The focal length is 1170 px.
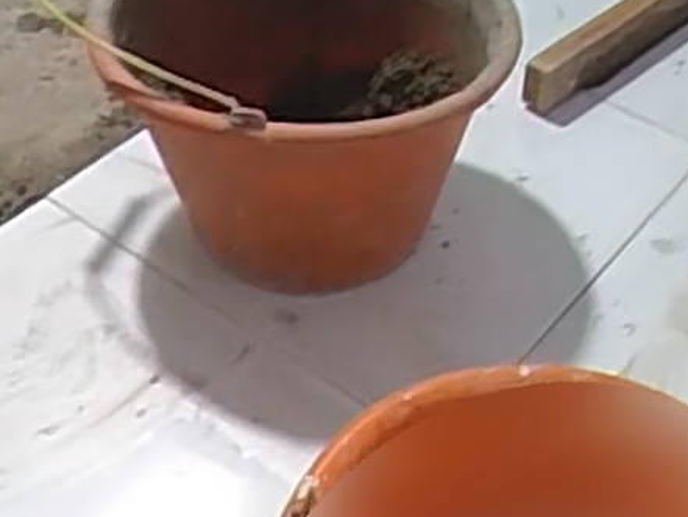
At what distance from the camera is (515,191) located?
956 millimetres

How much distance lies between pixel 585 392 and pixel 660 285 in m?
0.382

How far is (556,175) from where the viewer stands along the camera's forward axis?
42.45 inches

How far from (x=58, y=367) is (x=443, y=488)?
37.0 cm

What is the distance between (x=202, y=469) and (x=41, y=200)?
30.7 centimetres

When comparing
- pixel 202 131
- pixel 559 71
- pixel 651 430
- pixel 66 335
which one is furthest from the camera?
pixel 559 71

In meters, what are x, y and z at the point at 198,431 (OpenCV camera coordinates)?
(-0.099, 0.118, 0.807)

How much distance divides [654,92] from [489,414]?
62.7 cm

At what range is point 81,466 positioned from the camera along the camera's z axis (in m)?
0.787

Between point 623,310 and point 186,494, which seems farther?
point 623,310

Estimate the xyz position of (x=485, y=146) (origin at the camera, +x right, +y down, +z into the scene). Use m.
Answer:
(0.130, -0.103, 1.064)

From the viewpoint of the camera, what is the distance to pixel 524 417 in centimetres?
55.6

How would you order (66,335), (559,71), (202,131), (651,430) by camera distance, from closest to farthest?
(651,430) < (202,131) < (66,335) < (559,71)

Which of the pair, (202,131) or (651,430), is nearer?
(651,430)

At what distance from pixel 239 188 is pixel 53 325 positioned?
0.198 meters

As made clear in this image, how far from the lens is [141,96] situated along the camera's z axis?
0.749 metres

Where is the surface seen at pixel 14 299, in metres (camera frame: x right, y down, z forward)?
(-0.249, 0.030, 0.898)

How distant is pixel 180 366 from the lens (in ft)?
2.812

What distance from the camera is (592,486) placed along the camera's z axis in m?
0.558

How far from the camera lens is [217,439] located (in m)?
0.799

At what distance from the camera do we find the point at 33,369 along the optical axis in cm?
84.6

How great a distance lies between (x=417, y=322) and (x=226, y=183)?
0.185 meters

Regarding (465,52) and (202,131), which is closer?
(202,131)
